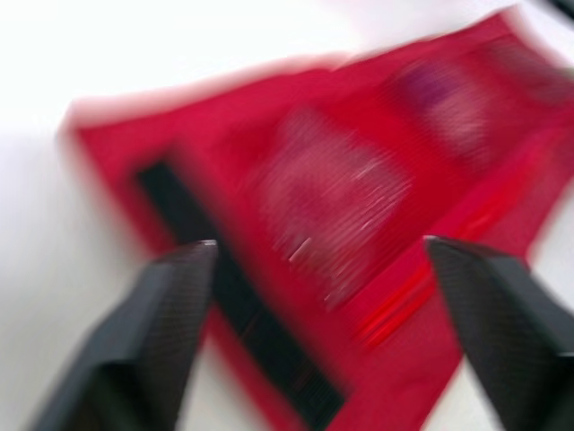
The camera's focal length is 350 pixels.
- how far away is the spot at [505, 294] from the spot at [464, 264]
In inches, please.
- Approximately 0.6 in.
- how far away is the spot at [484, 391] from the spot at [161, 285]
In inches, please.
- Approximately 2.7 in.
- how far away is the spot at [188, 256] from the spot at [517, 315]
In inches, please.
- Approximately 2.8 in.
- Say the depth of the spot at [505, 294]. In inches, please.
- Approximately 2.7 in.
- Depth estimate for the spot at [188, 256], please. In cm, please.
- Approximately 8.5 cm.
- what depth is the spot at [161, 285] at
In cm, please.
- Approximately 6.9 cm.
